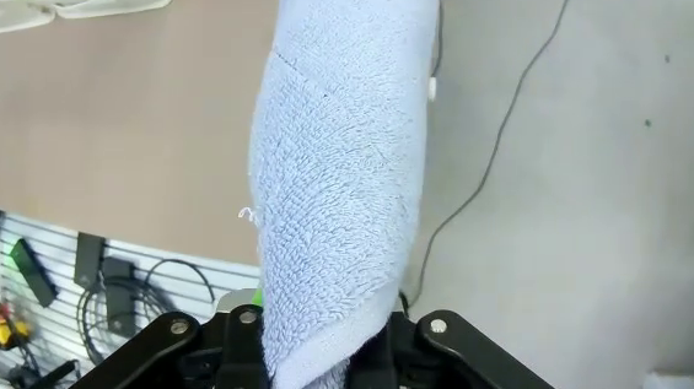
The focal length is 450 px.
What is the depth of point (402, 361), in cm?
10.1
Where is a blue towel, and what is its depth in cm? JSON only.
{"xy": [338, 147], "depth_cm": 11.5}
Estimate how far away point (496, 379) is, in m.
0.082
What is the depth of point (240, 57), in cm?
53.5
